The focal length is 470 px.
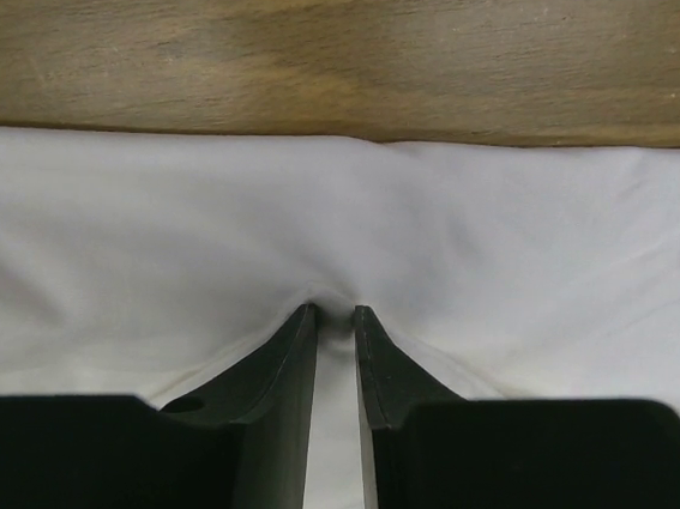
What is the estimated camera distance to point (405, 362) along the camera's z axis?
0.10m

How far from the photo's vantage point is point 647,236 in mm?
153

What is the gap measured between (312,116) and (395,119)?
24 millimetres

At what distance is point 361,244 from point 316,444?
3.08 inches

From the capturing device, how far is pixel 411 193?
13.9cm

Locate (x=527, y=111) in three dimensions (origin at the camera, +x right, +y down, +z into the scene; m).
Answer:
(0.056, -0.042, 0.138)

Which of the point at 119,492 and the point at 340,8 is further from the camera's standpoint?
the point at 340,8

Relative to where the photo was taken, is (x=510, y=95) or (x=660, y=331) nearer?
(x=510, y=95)

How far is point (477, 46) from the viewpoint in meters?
0.13

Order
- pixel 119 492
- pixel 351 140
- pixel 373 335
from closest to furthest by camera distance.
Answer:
pixel 119 492
pixel 373 335
pixel 351 140

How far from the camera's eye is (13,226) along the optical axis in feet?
0.43

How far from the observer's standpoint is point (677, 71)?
13.7 cm

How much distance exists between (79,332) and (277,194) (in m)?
0.07

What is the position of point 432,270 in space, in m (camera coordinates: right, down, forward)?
(0.029, 0.005, 0.149)

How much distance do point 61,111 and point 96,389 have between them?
88 millimetres

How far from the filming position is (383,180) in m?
0.14

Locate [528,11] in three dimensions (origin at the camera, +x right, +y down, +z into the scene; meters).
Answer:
(0.051, -0.067, 0.126)

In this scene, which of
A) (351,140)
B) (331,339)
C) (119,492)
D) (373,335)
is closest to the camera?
(119,492)

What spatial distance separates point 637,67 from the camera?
0.14 metres

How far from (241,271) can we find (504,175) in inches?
3.33

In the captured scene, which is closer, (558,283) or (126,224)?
(126,224)

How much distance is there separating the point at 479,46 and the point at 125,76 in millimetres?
95

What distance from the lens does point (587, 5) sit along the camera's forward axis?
0.13 metres
